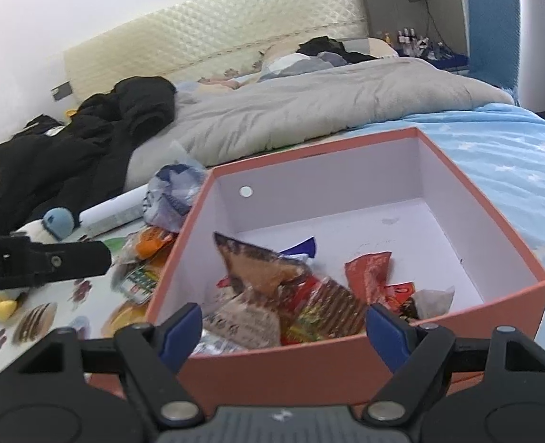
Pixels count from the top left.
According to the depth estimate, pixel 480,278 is 12.1 in from the camera.
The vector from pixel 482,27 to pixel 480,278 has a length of 63.3 in.
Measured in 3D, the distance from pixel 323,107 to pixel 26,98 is 84.1 in.
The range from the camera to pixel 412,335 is 3.7 in.
